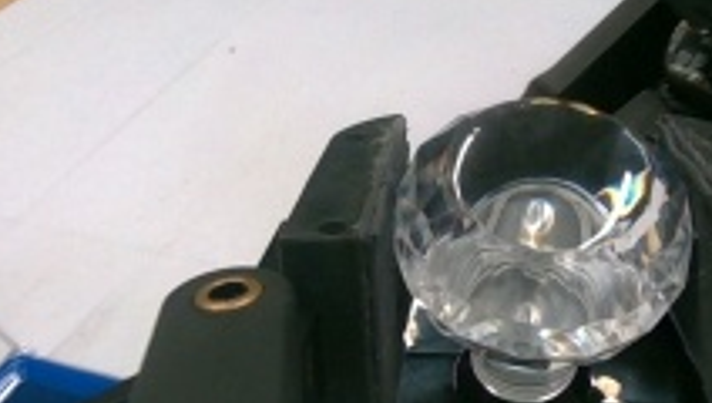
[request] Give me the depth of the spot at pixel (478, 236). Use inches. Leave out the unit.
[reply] 3.5
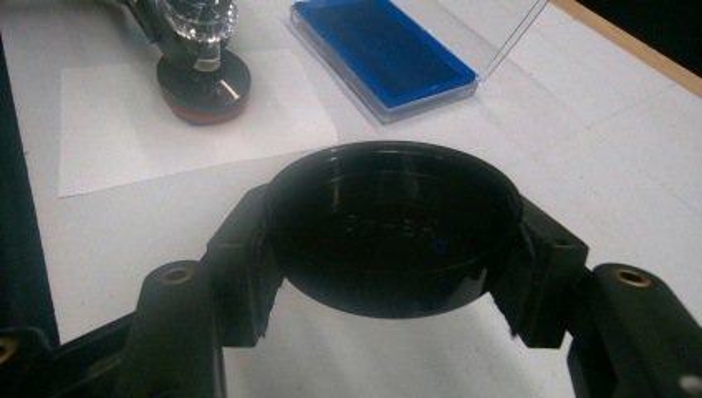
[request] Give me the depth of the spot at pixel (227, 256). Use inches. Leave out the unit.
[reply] 2.9
